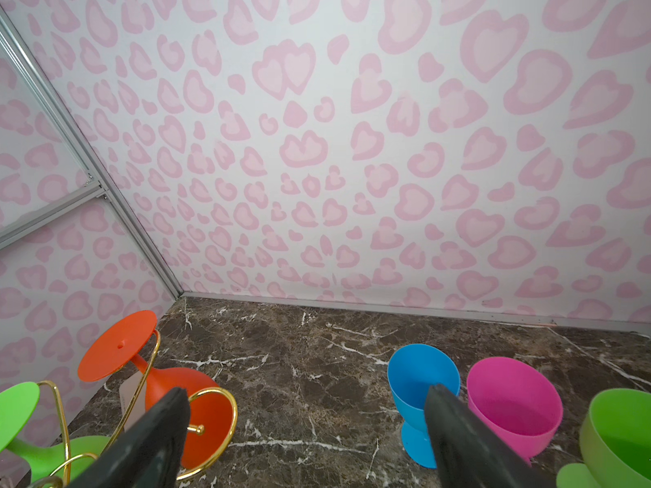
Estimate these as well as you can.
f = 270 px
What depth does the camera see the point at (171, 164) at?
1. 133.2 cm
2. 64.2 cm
2.
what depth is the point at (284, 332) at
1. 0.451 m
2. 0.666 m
2.
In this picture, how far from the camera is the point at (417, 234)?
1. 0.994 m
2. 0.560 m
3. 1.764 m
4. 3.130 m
2.
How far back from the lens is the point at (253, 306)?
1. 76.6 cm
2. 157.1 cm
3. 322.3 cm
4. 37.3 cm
1.
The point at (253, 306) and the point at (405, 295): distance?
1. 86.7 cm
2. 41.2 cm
2.
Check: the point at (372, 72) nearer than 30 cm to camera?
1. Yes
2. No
2.
